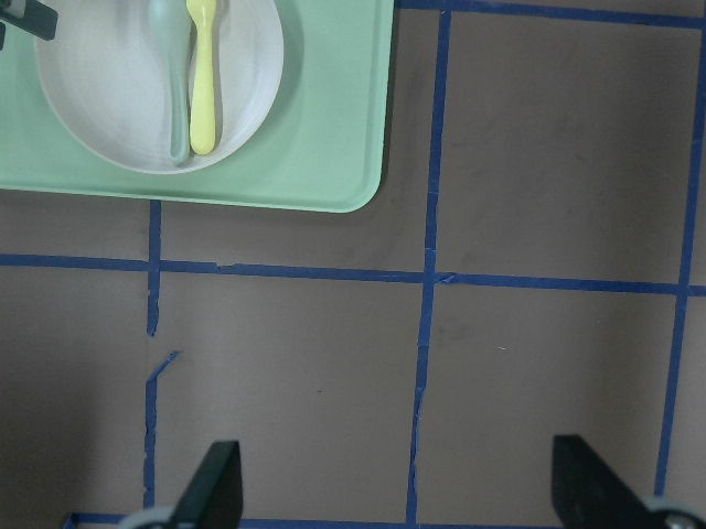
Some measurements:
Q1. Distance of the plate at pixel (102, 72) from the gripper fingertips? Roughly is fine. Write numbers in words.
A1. Forty-two centimetres.

